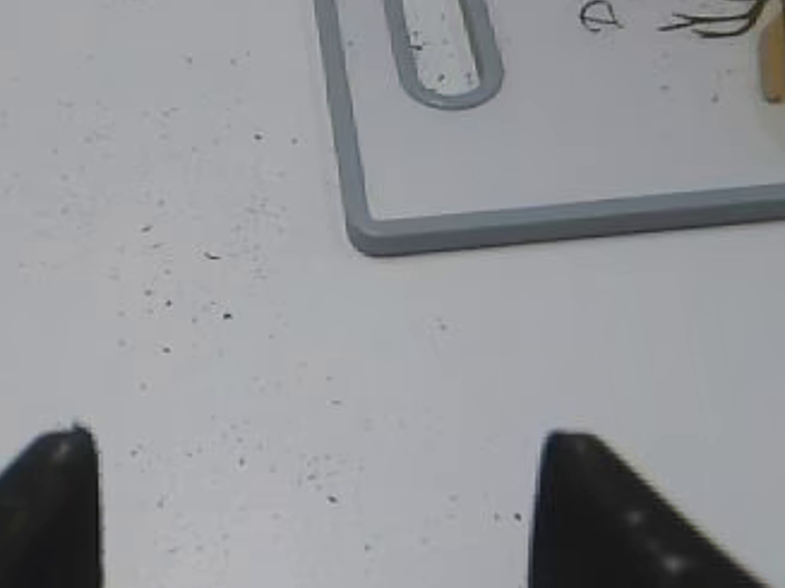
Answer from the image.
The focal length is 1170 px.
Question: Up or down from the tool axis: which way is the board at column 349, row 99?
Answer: It's down in the gripper's frame.

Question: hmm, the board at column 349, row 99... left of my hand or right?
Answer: Should be right.

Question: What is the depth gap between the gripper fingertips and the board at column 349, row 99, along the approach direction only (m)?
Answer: The board at column 349, row 99 is 0.329 m ahead.

